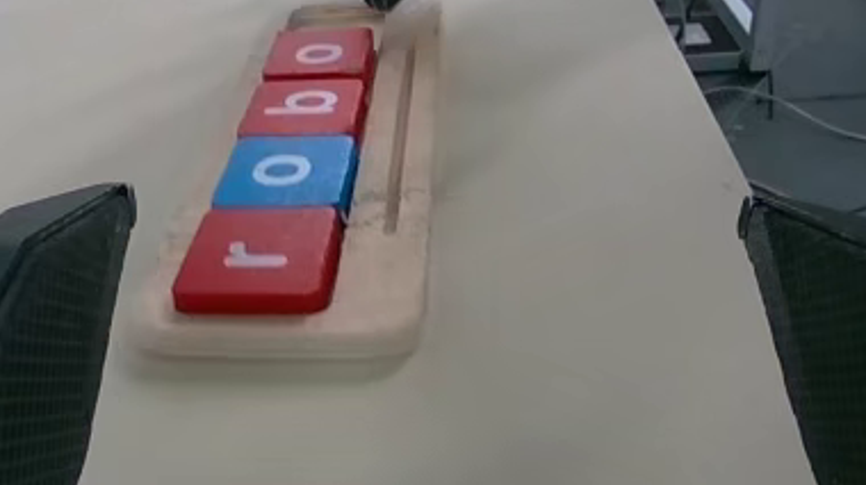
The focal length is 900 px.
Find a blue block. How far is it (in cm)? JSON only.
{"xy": [274, 171], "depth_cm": 23.0}
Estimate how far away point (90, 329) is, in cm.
9.0
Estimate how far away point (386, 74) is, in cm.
29.0
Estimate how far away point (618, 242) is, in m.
0.220
